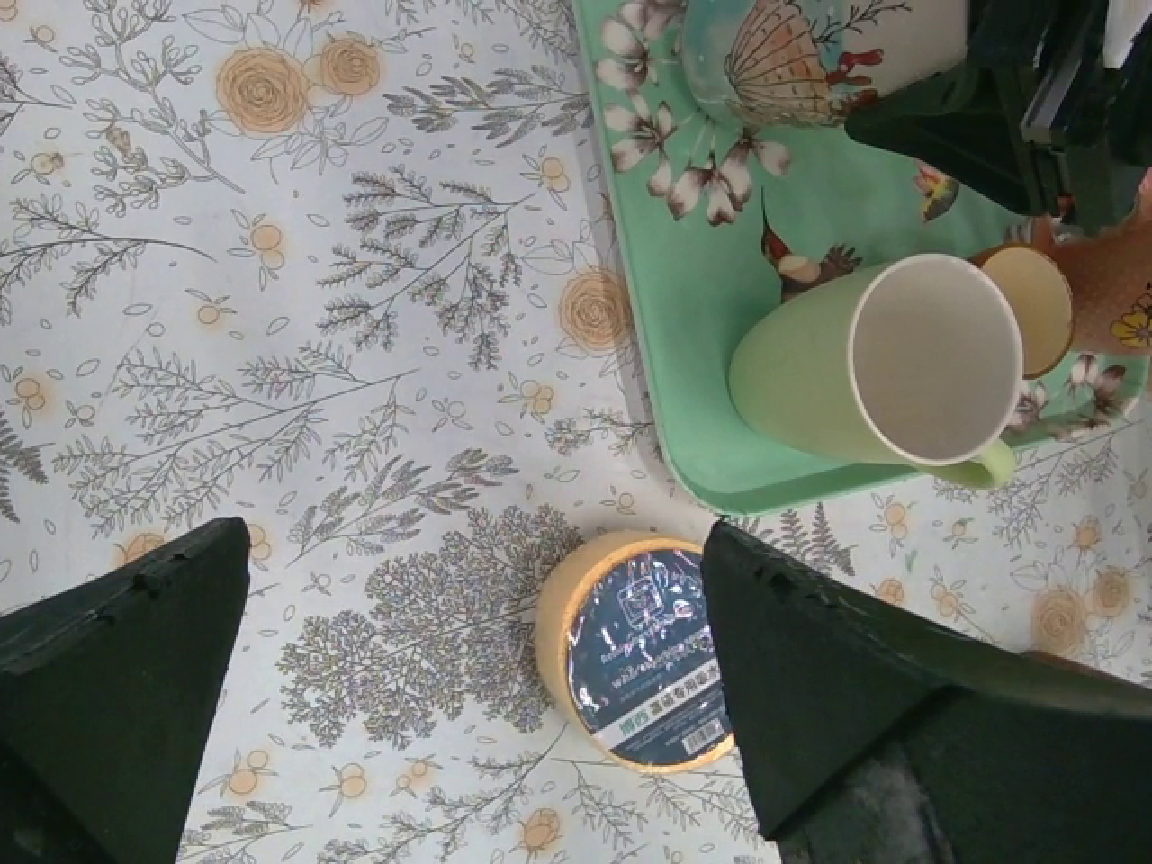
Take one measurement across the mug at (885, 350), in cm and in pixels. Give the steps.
True size ≈ 8.0 cm
Opposite edges: (863, 461), (905, 258)
Apparent size = √((905 − 863)² + (461 − 258)²) = 207 px
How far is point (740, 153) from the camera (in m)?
0.39
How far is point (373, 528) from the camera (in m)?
0.35
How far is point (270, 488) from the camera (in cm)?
33.9
